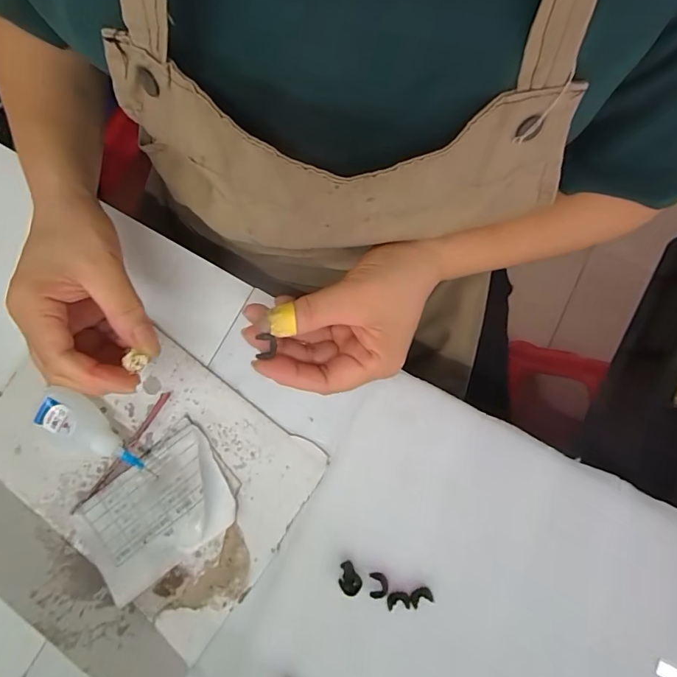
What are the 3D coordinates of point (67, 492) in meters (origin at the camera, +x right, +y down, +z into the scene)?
(-0.199, 0.111, 0.309)

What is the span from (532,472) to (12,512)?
369 mm

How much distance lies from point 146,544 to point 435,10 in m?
0.36

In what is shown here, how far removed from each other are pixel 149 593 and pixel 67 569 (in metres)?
0.06

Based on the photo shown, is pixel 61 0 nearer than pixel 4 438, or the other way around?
pixel 61 0

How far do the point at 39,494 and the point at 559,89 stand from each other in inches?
15.93

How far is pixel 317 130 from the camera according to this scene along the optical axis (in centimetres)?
19.5

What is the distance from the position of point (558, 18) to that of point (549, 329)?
1091 mm

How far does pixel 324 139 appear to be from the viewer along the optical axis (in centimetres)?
19.7

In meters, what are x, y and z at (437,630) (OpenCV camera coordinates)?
(0.065, 0.194, 0.319)

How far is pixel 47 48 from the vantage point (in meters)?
0.27

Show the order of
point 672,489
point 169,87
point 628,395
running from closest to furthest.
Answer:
1. point 169,87
2. point 672,489
3. point 628,395

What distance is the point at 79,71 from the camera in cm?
28.3

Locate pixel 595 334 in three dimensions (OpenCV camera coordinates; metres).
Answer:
(0.600, -0.020, 1.062)

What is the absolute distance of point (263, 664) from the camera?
0.32 metres

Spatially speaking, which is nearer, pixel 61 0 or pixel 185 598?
pixel 61 0

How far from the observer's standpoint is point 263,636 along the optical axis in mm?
318

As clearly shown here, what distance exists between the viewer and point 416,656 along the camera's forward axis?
317 millimetres

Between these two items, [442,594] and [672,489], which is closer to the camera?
[442,594]

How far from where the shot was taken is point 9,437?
1.002ft

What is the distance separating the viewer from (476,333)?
457mm

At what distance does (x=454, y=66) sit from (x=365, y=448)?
9.84 inches

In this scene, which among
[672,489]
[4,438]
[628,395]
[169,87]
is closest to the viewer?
[169,87]
